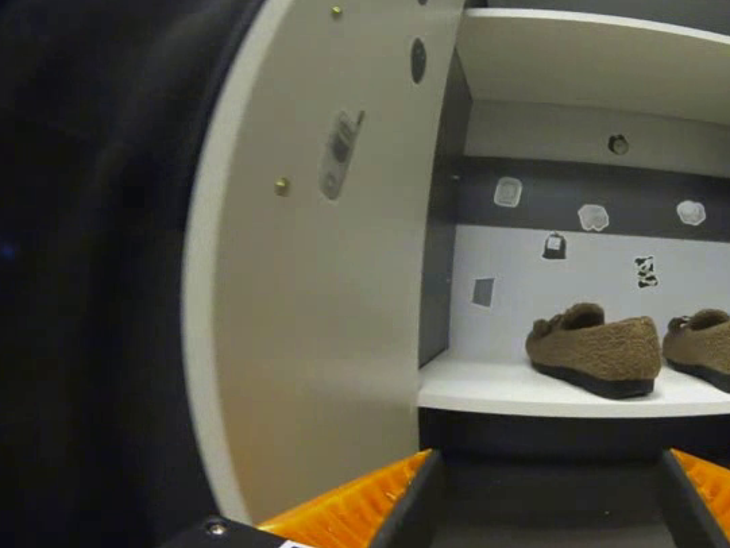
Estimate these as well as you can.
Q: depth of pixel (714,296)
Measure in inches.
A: About 19.1 in from the camera.
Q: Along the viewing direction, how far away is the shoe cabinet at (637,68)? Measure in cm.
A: Maybe 40.8 cm.
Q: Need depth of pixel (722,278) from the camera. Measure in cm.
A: Estimated at 47.9 cm.
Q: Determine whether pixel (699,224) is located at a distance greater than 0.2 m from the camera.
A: yes
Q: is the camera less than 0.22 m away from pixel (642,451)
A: no
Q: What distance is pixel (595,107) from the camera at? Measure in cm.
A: I'd estimate 55.3 cm.
